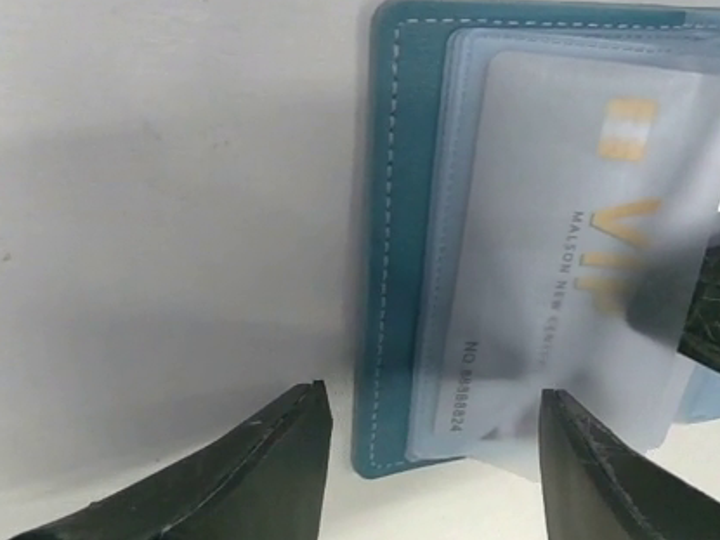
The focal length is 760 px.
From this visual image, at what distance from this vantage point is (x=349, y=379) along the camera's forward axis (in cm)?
15.8

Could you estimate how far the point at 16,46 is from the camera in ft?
0.356

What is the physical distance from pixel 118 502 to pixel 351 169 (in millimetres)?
68

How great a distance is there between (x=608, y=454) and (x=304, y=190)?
0.067 m

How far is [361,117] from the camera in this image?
0.425 ft

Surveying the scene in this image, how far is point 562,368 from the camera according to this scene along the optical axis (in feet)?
0.527

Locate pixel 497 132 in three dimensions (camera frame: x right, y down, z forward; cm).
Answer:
(2.5, -2.5, 13.7)

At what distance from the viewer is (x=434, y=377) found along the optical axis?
6.37 inches

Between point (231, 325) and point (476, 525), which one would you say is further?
point (476, 525)

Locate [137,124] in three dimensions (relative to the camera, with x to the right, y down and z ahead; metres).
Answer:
(-0.033, -0.021, 0.119)

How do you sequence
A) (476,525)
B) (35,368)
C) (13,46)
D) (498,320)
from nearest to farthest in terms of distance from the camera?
(13,46) < (35,368) < (498,320) < (476,525)

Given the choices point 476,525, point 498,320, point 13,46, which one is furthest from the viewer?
point 476,525

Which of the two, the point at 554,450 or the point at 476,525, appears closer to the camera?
the point at 554,450

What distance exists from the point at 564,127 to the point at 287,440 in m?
0.075

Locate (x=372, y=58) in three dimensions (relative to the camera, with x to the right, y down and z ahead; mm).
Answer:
(2, -34, 125)

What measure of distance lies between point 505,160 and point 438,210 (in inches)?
0.62

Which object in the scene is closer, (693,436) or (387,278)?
(387,278)

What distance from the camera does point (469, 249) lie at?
148 millimetres

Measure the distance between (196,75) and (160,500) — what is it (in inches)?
2.46

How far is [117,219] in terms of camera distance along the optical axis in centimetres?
12.5

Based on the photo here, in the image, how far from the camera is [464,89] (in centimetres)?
13.3

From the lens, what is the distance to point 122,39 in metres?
0.112
